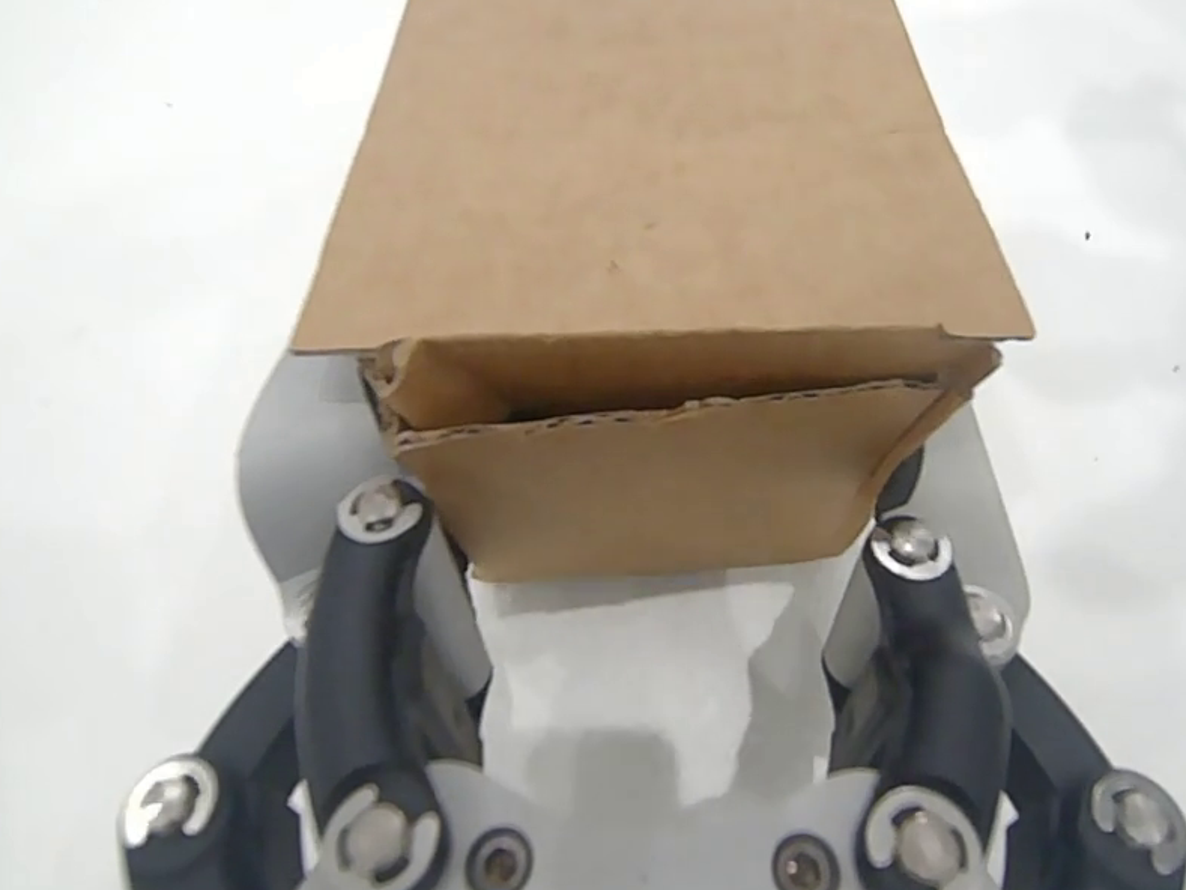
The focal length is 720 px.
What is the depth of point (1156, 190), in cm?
21.4
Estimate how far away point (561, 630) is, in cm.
15.0
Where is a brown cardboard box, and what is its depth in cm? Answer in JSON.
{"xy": [665, 265], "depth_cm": 8.6}
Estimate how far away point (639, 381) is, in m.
0.088
